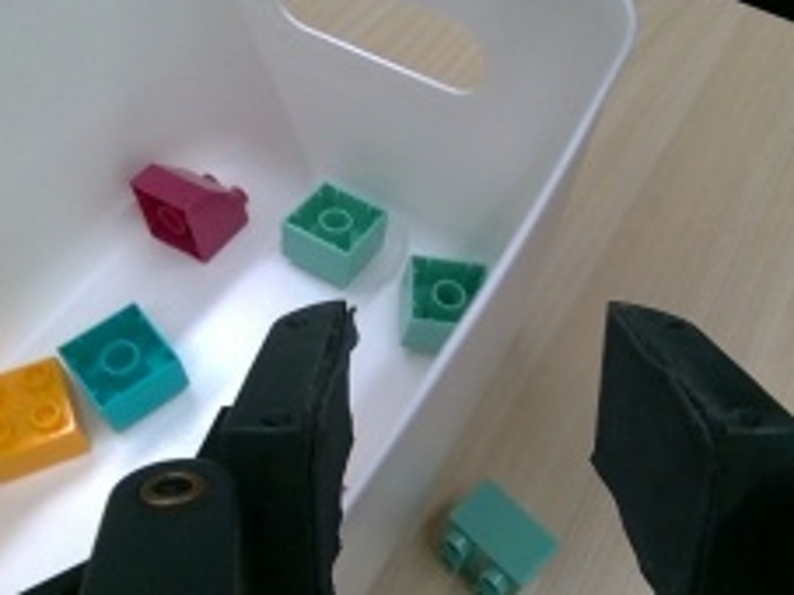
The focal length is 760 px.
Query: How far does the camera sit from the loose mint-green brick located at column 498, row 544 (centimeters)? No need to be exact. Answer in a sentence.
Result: The loose mint-green brick located at column 498, row 544 sits 24cm from the camera.
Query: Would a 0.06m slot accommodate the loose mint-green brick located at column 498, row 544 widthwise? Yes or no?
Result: yes
